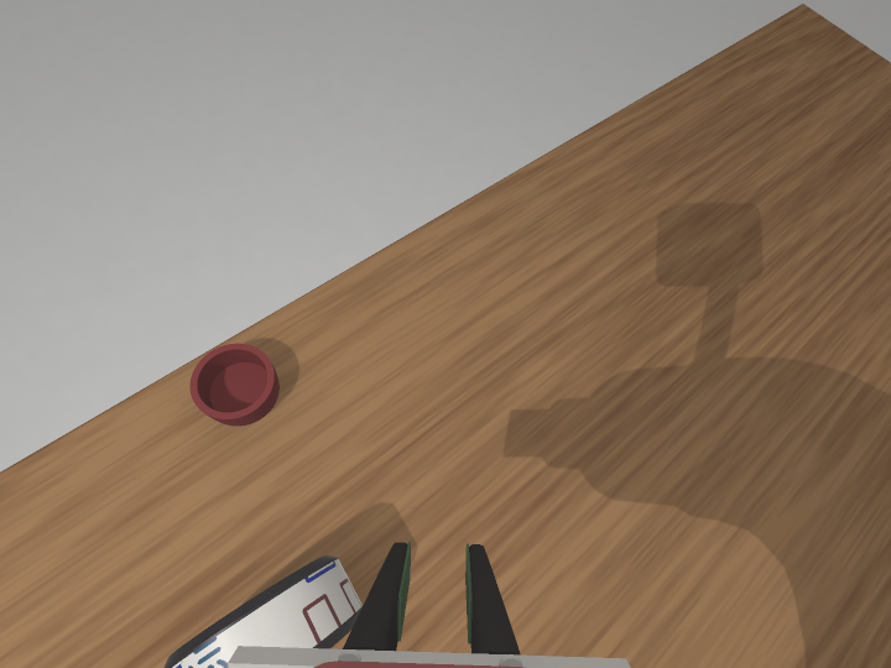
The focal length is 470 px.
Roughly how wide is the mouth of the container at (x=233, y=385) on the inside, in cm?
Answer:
4 centimeters
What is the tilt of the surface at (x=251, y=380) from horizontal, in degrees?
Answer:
0 deg
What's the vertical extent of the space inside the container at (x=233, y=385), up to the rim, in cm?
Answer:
2 centimeters
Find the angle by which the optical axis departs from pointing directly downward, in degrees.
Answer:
26 deg
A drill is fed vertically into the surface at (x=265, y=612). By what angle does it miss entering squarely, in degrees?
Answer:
17 deg
